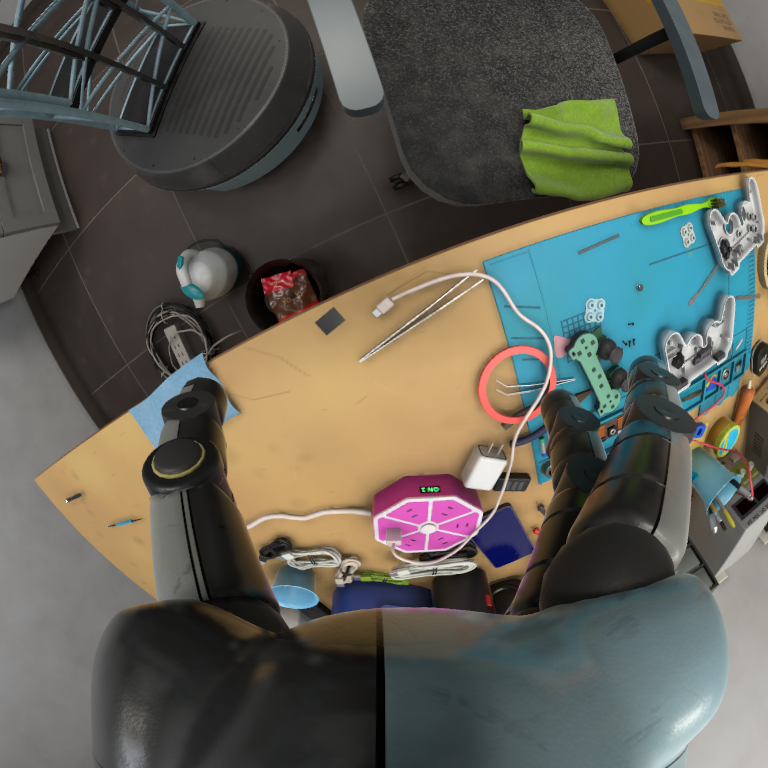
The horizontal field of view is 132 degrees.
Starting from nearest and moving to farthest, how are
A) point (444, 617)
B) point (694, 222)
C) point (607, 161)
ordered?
point (444, 617), point (694, 222), point (607, 161)

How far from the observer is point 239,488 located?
1.330ft

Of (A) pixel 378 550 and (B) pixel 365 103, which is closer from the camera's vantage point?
(B) pixel 365 103

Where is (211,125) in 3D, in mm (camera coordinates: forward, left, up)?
(532, 396, 594)

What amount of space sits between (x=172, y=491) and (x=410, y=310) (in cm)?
25.6

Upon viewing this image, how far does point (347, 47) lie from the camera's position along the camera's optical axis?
245 millimetres

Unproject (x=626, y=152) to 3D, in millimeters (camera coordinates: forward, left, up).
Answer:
(420, -477, 455)

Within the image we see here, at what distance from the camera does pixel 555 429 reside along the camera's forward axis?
134 mm

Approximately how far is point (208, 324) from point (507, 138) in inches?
41.21

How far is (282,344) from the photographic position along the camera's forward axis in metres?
0.315

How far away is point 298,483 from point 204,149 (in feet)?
2.470

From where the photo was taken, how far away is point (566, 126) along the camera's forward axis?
0.390m

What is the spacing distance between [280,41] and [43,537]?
5.818 feet

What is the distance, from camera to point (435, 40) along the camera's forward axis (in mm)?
349

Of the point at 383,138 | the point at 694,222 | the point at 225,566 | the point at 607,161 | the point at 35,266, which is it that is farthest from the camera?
the point at 35,266

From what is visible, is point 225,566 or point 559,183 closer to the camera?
point 225,566

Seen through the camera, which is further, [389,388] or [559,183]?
[559,183]

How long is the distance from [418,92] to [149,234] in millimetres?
1022

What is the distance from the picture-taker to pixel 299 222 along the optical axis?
922mm

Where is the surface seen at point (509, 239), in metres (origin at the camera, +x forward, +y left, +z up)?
(0.269, -0.114, 0.131)

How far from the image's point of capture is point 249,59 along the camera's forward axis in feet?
1.502

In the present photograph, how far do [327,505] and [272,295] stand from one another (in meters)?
0.607

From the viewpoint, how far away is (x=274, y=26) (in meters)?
0.417
